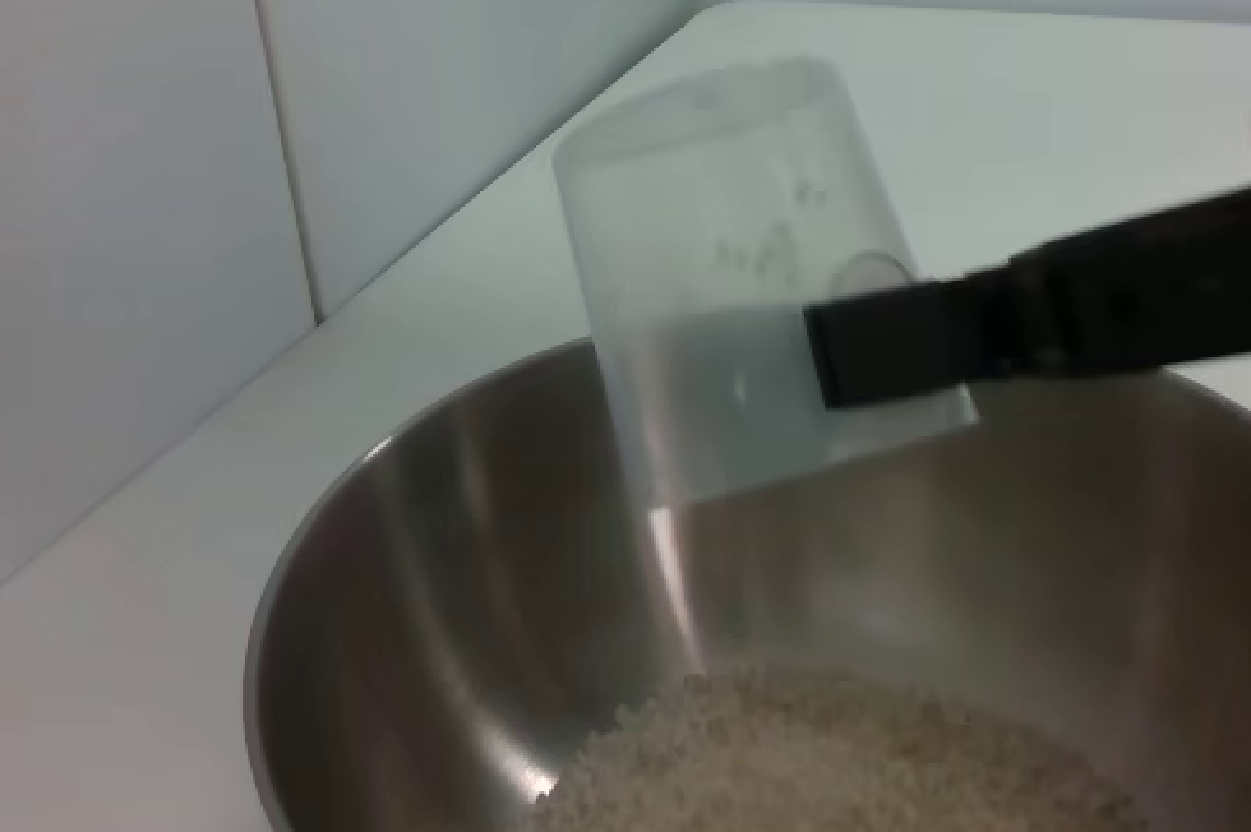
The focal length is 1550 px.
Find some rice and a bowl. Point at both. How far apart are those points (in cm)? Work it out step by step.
Rice: pixel (828, 769), depth ≈ 37.0 cm
Bowl: pixel (448, 616), depth ≈ 37.3 cm
Gap in the image plane ≈ 9.7 cm
Depth gap = 37.3 − 37.0 = 0.3 cm
Total distance = √(gap in the image plane² + depth gap²) = √(9.7² + 0.3²) = 9.7 cm
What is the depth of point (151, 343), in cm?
52.1
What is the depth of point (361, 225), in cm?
62.0
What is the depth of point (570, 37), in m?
0.760
